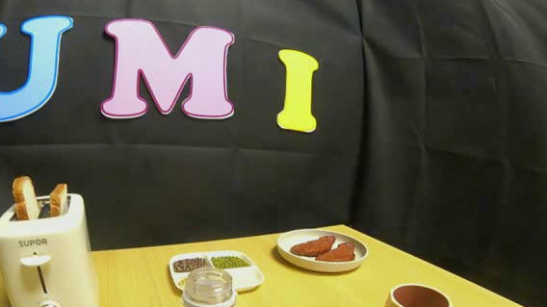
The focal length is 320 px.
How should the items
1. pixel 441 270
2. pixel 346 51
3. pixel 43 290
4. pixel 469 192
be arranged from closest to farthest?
pixel 43 290
pixel 441 270
pixel 469 192
pixel 346 51

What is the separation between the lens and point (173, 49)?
2.471ft

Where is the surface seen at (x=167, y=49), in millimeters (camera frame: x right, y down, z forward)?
(-250, -317, 742)

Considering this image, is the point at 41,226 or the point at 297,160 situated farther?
the point at 297,160

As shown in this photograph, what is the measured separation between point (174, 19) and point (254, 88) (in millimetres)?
315

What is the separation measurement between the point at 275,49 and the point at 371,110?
1.584 feet

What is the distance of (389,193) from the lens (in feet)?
3.834

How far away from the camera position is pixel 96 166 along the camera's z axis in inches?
25.11

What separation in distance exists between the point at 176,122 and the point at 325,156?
1.752ft

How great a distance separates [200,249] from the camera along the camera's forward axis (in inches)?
24.38

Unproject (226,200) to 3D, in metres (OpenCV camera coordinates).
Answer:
(-0.125, 0.145, 0.837)

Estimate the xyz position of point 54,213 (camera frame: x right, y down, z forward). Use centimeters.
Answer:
(-28.6, 8.0, 33.6)

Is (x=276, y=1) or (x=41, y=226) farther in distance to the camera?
(x=276, y=1)

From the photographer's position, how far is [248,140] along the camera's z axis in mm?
881

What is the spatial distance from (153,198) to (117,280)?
306mm

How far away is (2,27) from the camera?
49.4 centimetres

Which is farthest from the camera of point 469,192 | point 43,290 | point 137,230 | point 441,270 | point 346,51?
point 346,51

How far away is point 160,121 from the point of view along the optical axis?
2.391ft

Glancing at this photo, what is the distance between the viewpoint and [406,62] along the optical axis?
1.131m

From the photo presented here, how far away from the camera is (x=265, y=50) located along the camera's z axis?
928 millimetres

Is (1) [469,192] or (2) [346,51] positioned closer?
(1) [469,192]

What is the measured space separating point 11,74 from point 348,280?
2.852 feet

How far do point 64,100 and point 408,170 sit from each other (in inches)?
44.18
